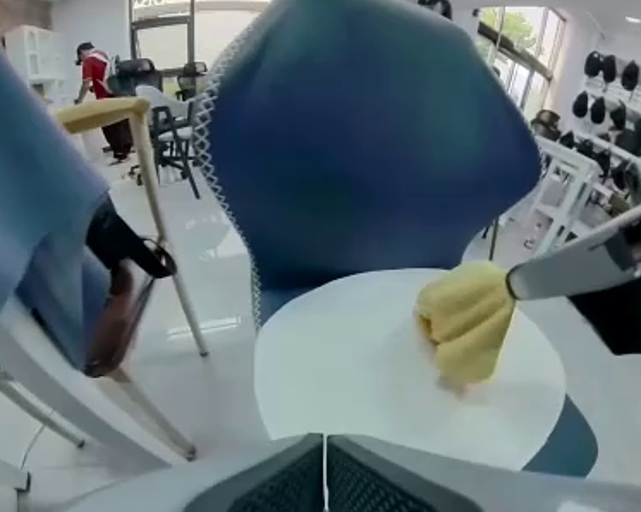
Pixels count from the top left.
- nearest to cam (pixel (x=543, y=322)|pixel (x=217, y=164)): pixel (x=217, y=164)
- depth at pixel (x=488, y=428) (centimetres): 19.9
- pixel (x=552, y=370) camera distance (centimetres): 26.0
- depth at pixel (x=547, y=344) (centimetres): 29.7
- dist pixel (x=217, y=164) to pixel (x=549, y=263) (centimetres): 25.5
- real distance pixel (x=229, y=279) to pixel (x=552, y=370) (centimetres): 108.7
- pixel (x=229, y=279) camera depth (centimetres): 108.2
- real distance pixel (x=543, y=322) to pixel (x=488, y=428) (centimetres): 131.0
